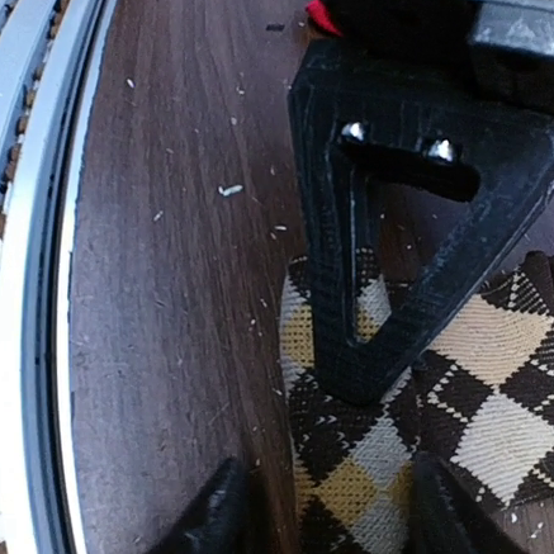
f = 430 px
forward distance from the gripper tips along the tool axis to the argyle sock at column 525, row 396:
3 centimeters.
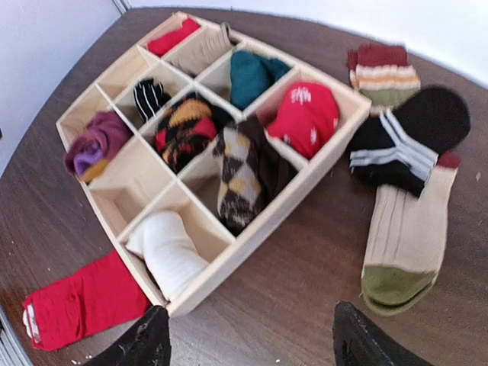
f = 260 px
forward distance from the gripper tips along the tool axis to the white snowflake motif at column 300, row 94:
19 centimeters.
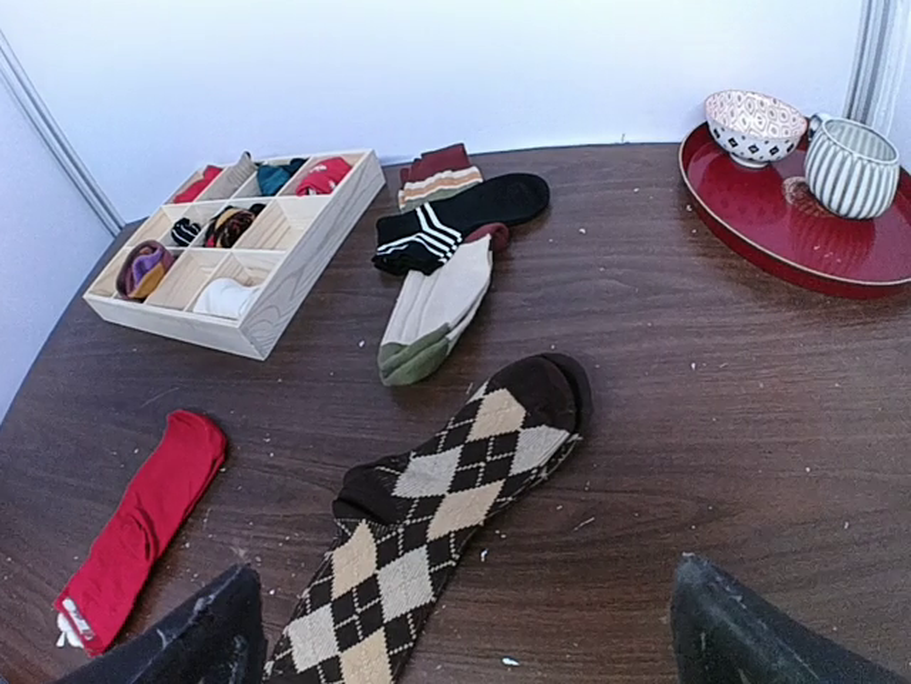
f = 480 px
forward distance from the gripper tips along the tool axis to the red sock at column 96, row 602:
11 centimeters.
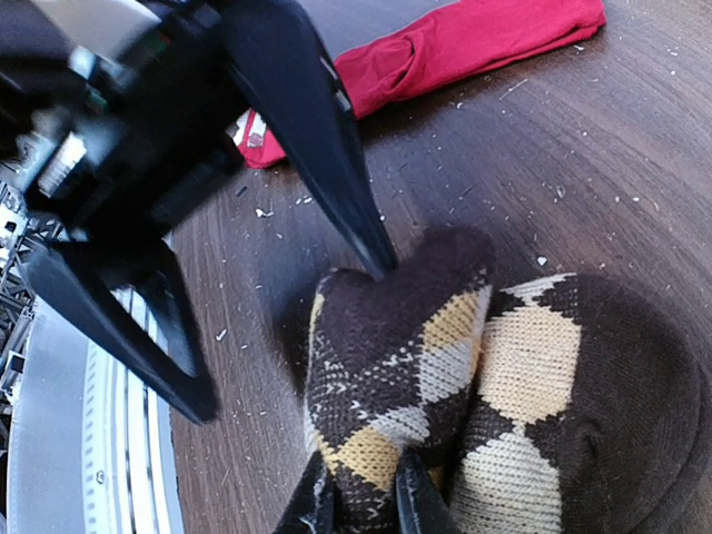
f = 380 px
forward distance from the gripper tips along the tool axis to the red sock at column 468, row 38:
14 centimeters.
